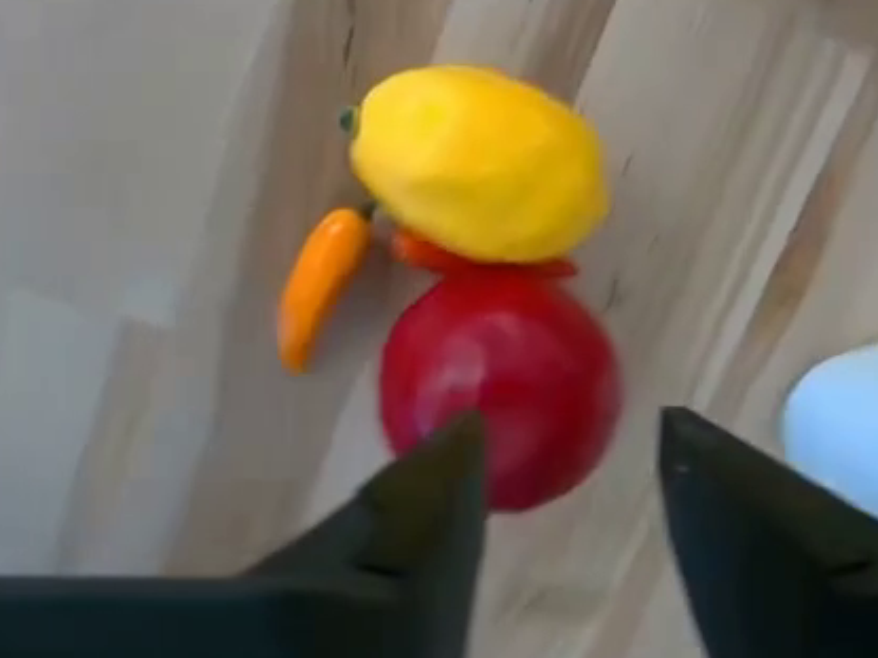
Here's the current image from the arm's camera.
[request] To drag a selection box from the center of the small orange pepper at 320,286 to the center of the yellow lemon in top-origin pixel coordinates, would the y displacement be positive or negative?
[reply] negative
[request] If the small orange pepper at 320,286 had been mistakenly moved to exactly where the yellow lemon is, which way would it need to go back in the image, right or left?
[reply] left
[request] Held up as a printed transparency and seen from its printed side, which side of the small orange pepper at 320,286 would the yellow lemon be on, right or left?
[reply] right
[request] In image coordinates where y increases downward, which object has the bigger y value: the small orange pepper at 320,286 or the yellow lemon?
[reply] the small orange pepper
